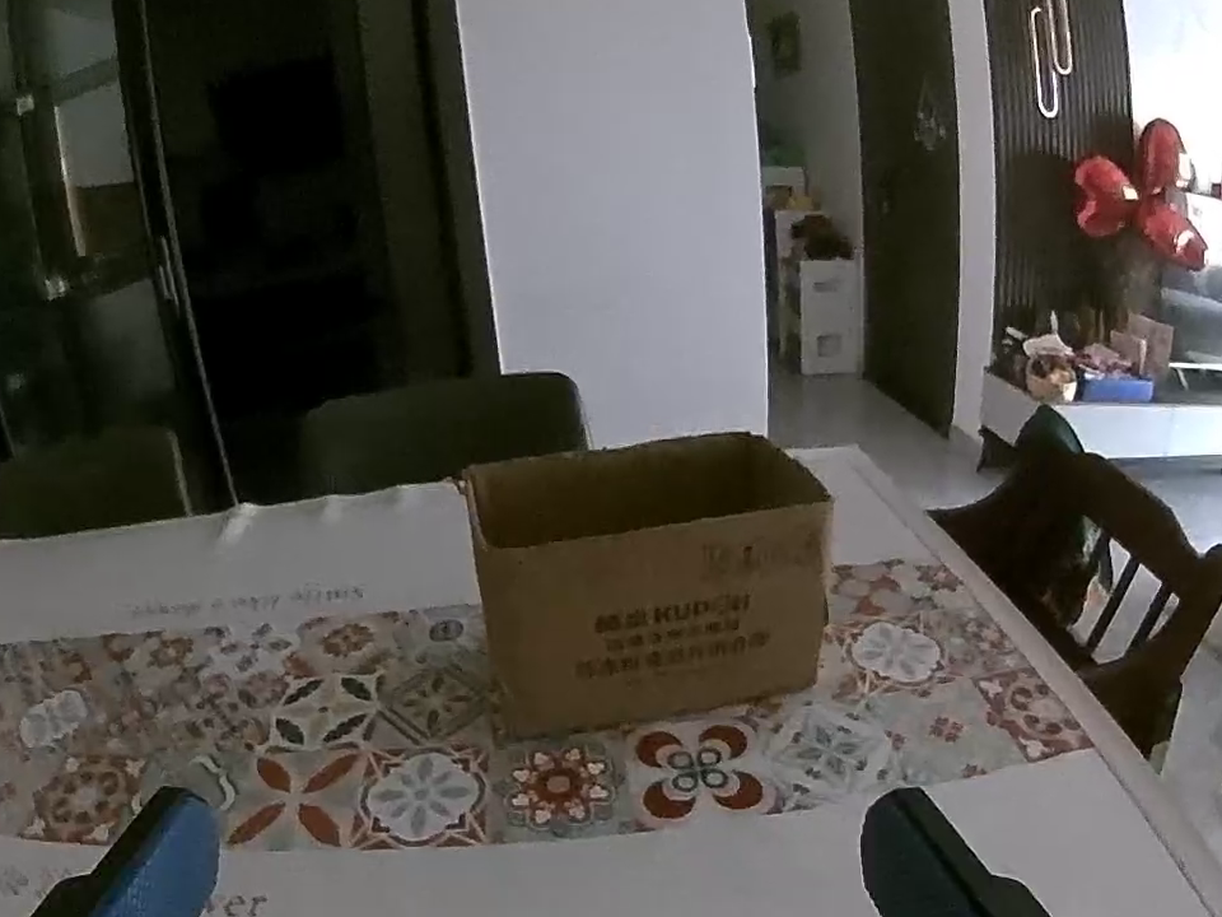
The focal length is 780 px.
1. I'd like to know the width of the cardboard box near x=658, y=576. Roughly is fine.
Approx. 22 cm.
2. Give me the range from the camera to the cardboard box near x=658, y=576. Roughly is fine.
Approx. 48 cm.
